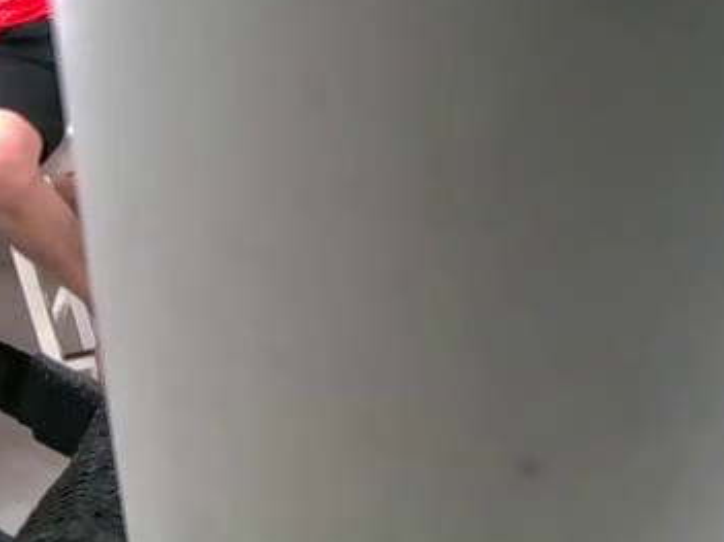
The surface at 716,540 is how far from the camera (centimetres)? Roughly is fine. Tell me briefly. In this image, the depth of the surface at 716,540 is roughly 5 centimetres.
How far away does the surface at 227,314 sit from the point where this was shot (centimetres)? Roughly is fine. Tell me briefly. The surface at 227,314 has a depth from the camera of 5 centimetres.
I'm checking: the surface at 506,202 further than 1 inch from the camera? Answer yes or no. yes
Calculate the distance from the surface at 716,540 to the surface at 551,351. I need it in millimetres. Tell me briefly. From the surface at 716,540 to the surface at 551,351 it is 20 millimetres.
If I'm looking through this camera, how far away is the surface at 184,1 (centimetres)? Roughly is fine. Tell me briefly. The estimated depth of the surface at 184,1 from the camera is 4 centimetres.
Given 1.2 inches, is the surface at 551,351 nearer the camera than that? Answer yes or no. no
